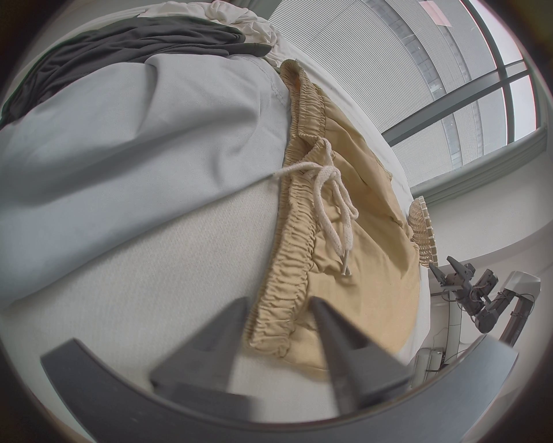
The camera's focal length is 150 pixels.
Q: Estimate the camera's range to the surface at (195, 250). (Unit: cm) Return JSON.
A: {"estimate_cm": 7.8}
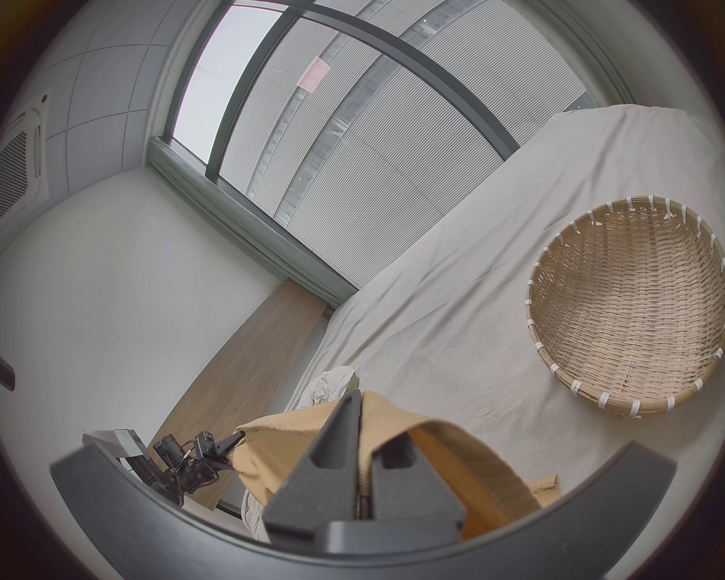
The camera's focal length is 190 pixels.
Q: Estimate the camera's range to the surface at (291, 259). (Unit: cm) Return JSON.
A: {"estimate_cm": 136.2}
